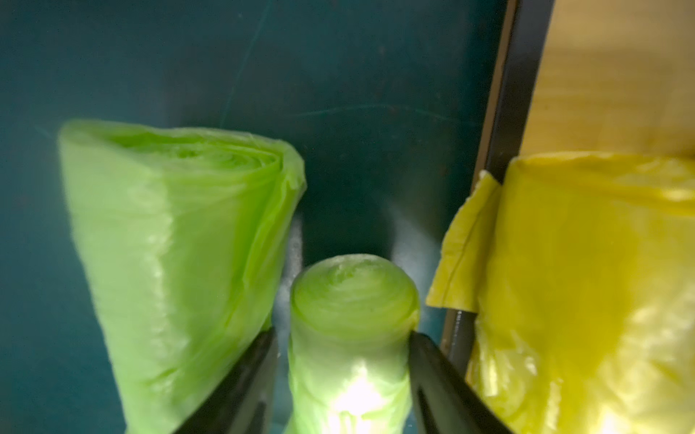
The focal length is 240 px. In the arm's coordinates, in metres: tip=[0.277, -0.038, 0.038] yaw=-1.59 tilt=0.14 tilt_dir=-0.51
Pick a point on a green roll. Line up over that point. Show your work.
Green roll: pixel (354, 301)
Going straight down, the gripper lands at: (344, 347)
Offset right in the picture ≈ 0.004 m
Offset up in the picture ≈ 0.021 m
Picture right, in the arm's axes = (cos(yaw), sin(yaw)) = (cos(-1.59), sin(-1.59)) = (-0.019, -1.000)
Picture up, in the arm's axes = (-sin(yaw), cos(yaw)) = (1.000, -0.019)
Move = offset right × picture right + offset up × picture up = 0.004 × (-0.019, -1.000) + 0.021 × (1.000, -0.019) = (0.021, -0.004) m
New position = tip + move = (0.277, -0.038) + (0.021, -0.004) = (0.298, -0.042) m
Distance to move = √(0.021² + (-0.004)²) = 0.021 m
Lined up already (within 0.02 m)? 0.021 ≥ 0.02, so no
